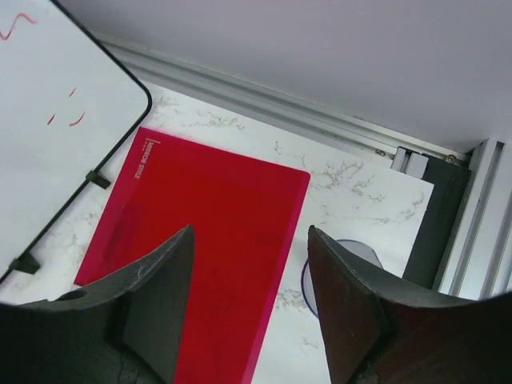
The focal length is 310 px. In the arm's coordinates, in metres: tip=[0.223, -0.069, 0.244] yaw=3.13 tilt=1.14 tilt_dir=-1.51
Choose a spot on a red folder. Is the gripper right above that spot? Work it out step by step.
Red folder: pixel (252, 313)
Spot straight below the gripper: (283, 262)
Gap right in the picture ~ -0.037 m
Gap up in the picture ~ -0.057 m
Picture right, in the arm's axes = (cos(yaw), sin(yaw)) = (cos(3.13), sin(3.13)) = (-1.000, 0.012)
Picture up, in the arm's axes = (-sin(yaw), cos(yaw)) = (-0.012, -1.000)
Move = gap right * picture right + gap up * picture up = -0.037 * (-1.000, 0.012) + (-0.057) * (-0.012, -1.000) = (0.038, 0.057) m
Target = tip + move = (0.223, -0.069) + (0.038, 0.057) = (0.261, -0.012) m
Distance to move = sqrt(0.038**2 + 0.057**2) = 0.069 m
Lined up (within 0.02 m)? 0.069 >= 0.02, so no
